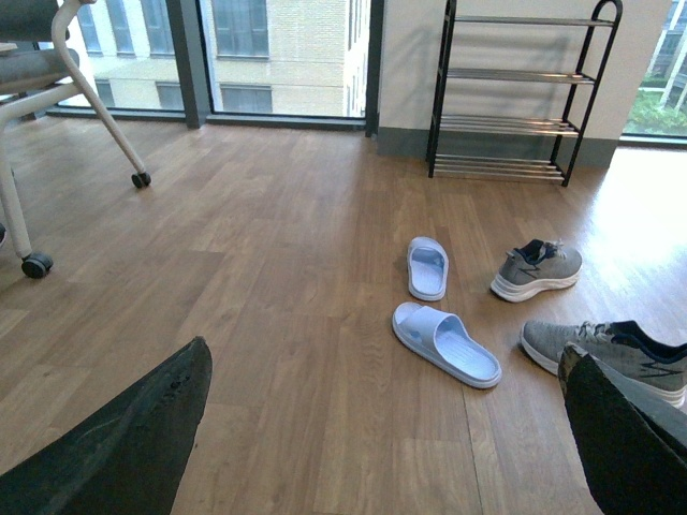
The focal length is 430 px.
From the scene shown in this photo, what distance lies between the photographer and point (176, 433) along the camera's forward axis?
8.3 cm

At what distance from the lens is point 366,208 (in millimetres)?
1335

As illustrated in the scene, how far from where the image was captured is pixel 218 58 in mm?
2077

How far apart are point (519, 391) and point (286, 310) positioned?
466 millimetres

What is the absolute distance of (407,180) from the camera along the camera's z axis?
153.8 centimetres

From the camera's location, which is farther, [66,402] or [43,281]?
[43,281]

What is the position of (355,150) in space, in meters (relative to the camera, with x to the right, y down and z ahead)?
(0.055, -0.486, 1.843)

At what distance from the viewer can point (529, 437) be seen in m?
0.649

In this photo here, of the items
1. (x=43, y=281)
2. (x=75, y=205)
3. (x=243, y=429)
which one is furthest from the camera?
(x=75, y=205)

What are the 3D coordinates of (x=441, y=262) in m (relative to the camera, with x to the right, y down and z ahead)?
(0.234, -0.003, 1.016)

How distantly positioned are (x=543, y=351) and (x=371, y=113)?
142.8 cm

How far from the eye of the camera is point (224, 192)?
1.433 meters

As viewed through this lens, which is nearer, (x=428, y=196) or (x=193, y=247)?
(x=193, y=247)

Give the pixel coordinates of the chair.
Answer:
(42,65)

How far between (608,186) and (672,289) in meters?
0.670

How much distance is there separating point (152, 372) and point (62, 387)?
77.2cm

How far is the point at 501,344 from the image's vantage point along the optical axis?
2.680 ft

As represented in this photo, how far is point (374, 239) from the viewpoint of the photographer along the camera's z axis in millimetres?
1163
